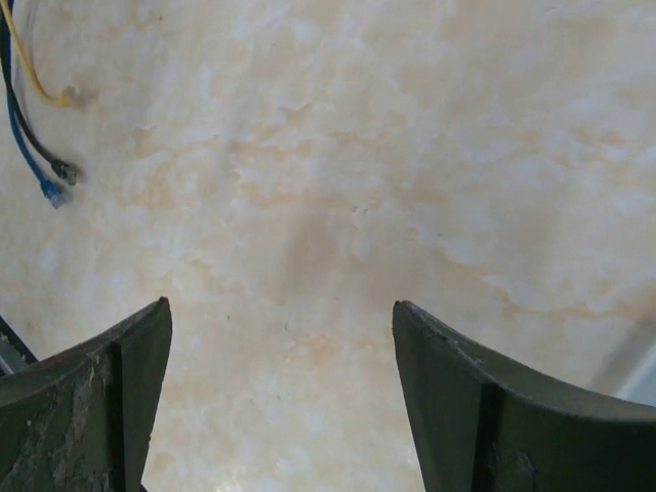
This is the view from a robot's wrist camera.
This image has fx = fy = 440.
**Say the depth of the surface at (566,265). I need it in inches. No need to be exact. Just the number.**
8

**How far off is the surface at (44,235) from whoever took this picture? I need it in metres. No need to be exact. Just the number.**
0.42

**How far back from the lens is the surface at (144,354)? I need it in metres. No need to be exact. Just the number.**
0.12

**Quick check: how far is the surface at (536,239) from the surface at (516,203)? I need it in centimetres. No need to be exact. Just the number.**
2

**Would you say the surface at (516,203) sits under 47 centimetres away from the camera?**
Yep.

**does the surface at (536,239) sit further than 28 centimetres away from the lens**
Nope.

